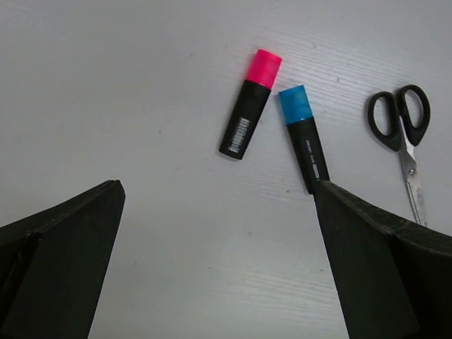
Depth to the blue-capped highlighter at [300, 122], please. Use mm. 301 millimeters
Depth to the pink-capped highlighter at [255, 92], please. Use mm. 298 millimeters
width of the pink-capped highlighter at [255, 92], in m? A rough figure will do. 0.03 meters
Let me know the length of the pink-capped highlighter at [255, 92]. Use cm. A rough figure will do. 10 centimeters
